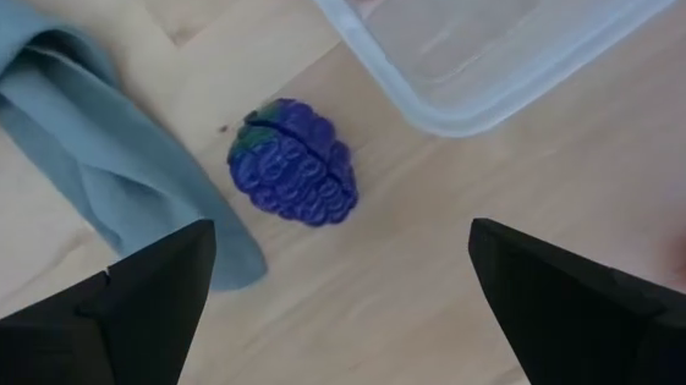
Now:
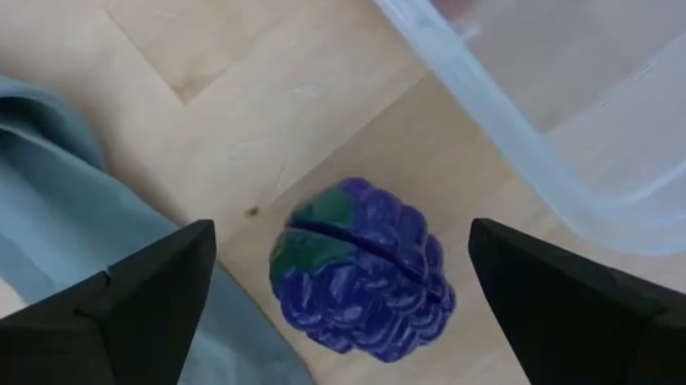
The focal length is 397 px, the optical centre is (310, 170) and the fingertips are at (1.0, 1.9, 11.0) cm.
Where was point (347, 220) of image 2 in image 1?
[276, 118]
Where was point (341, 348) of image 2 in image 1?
[268, 200]
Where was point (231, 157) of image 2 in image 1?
[209, 87]
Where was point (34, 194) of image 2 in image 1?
[70, 104]
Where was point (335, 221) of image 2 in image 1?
[268, 118]
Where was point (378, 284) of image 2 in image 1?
[293, 156]
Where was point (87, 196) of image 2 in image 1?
[105, 105]
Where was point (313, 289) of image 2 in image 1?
[253, 160]
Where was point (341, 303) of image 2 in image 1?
[269, 169]
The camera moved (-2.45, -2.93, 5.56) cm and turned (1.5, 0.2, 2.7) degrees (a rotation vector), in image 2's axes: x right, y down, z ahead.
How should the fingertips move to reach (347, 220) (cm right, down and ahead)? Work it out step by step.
Same point in image 1: (276, 118)
Lens distortion: small
With the camera's turn undone = (276, 118) rotated by (-1.5, -0.2, -2.7) degrees = (273, 130)
Disparity in y = 130 − 220 = -90 px
Pixels from centre = 130 − 170 = -40 px
Depth = (focal length × move down − pixels from centre × move ahead) / disparity = (397 × (-2.93) − (-40) × 5.56) / (-90) = (-1163.21 − (-222.4)) / (-90) = -940.81 / (-90) = 10.5 cm
Right of the camera = (x − centre x) × depth / focal length = (347 − 310) × 10.5 / 397 = 1.0 cm
Down from the camera = (y − centre y) × depth / focal length = (220 − 170) × 10.5 / 397 = 1.3 cm
From the fingertips = (right, down, depth) − fingertips = (1.0, 1.3, 10.5) − (1.0, 1.9, 11.0) = (0.0, -0.6, -0.5) cm
Between the fingers? yes
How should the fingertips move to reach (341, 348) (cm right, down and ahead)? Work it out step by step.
Same point in image 1: (268, 200)
Lens distortion: small
With the camera's turn undone = (268, 200) rotated by (-1.5, -0.2, -2.7) degrees = (268, 212)
Disparity in y = 212 − 348 = -136 px
Pixels from centre = 212 − 170 = 42 px
Depth = (focal length × move down − pixels from centre × move ahead) / disparity = (397 × (-2.93) − 42 × 5.56) / (-136) = (-1163.21 − 233.52) / (-136) = -1396.73 / (-136) = 10.3 cm
Right of the camera = (x − centre x) × depth / focal length = (341 − 310) × 10.3 / 397 = 0.8 cm
Down from the camera = (y − centre y) × depth / focal length = (348 − 170) × 10.3 / 397 = 4.6 cm
From the fingertips = (right, down, depth) − fingertips = (0.8, 4.6, 10.3) − (1.0, 1.9, 11.0) = (-0.2, 2.7, -0.7) cm
Between the fingers? no
